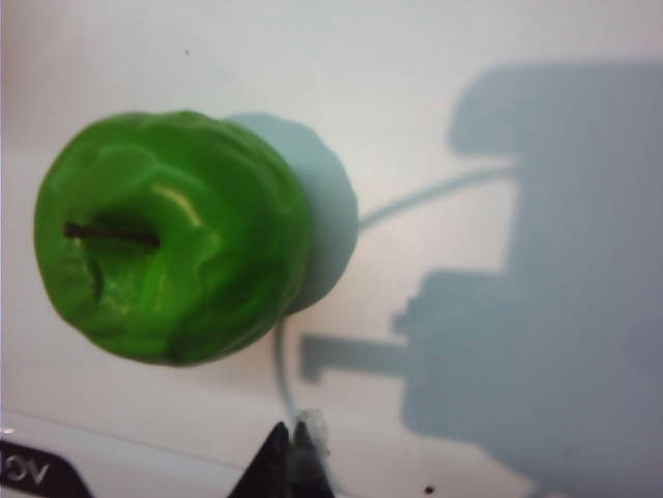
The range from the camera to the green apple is twelve centimetres.
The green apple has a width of eight centimetres.
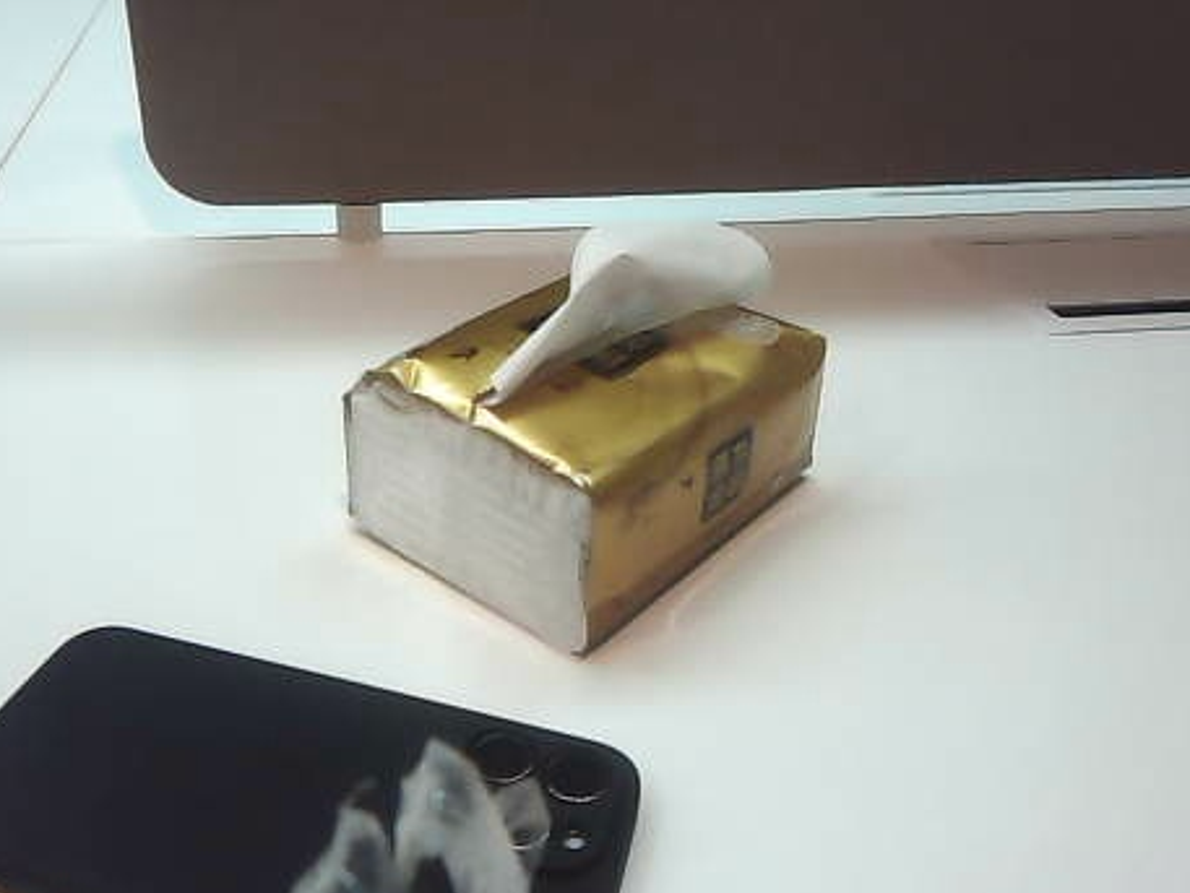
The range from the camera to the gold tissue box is thirty-two centimetres.
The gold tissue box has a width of fourteen centimetres.
